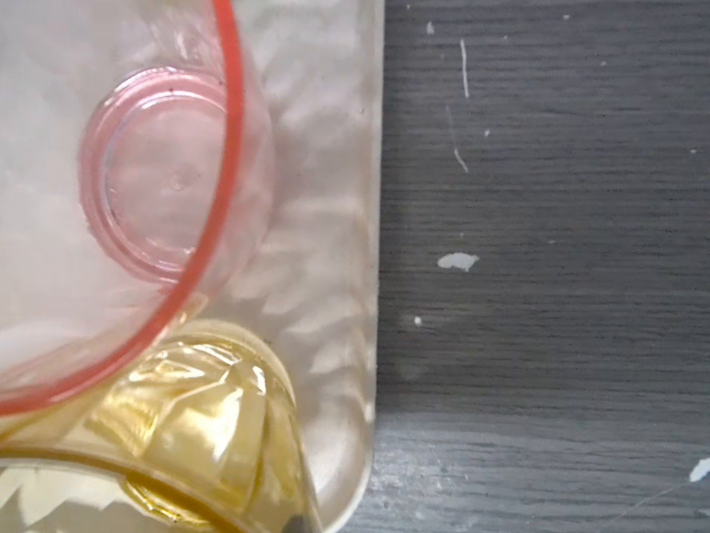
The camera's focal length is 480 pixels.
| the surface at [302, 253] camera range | 154 mm. |
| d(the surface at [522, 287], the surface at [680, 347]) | 54 mm. |
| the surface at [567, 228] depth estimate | 154 mm. |
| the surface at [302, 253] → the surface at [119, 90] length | 74 mm. |
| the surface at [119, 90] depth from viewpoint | 150 mm. |
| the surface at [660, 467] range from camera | 157 mm. |
